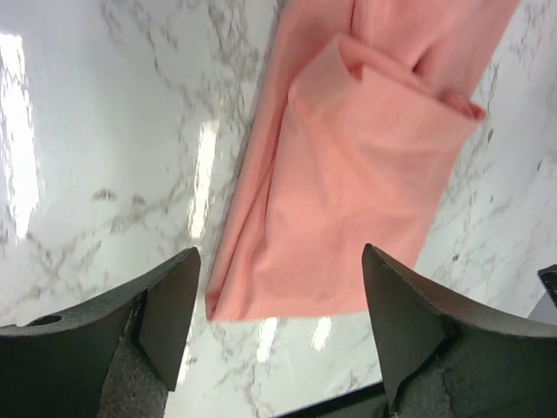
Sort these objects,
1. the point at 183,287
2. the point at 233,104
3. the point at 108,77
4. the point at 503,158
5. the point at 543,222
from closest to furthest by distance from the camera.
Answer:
the point at 183,287 → the point at 108,77 → the point at 233,104 → the point at 503,158 → the point at 543,222

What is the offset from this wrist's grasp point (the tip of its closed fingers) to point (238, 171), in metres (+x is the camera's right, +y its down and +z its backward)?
(-0.030, -0.046, -0.092)

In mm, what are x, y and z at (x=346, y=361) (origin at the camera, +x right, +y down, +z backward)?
(83, 198, -444)

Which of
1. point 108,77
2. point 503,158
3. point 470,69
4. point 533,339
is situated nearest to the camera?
point 533,339

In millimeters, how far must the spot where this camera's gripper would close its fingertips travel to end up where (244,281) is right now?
124

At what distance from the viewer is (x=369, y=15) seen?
20.9cm

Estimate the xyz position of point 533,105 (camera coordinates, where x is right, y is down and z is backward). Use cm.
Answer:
(26.2, -11.0, -35.3)

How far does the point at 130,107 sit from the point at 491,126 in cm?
33.2

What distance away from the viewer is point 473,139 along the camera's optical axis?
338 mm

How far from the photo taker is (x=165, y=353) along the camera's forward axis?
0.342 feet

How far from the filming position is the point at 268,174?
23.9 cm

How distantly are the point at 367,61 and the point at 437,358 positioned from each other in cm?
18.3

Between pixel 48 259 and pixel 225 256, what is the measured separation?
115mm

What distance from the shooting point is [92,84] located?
178 millimetres

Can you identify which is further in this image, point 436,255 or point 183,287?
point 436,255

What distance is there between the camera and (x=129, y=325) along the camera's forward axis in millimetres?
80

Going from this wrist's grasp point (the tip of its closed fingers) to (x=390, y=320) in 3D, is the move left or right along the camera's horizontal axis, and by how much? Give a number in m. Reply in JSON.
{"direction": "right", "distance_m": 0.036}

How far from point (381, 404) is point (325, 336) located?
0.874 ft

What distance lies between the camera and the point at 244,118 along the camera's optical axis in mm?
224

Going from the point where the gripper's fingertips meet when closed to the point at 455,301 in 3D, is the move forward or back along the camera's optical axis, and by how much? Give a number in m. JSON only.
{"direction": "back", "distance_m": 0.065}

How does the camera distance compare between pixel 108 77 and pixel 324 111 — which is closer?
pixel 108 77

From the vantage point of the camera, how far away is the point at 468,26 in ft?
0.813

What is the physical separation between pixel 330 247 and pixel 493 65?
0.219 meters

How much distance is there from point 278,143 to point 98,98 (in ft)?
0.355

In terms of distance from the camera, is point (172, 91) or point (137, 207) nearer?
point (172, 91)

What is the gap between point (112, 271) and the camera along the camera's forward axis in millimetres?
236

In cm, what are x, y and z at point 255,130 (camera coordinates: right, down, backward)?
(-1.8, -5.3, -22.5)
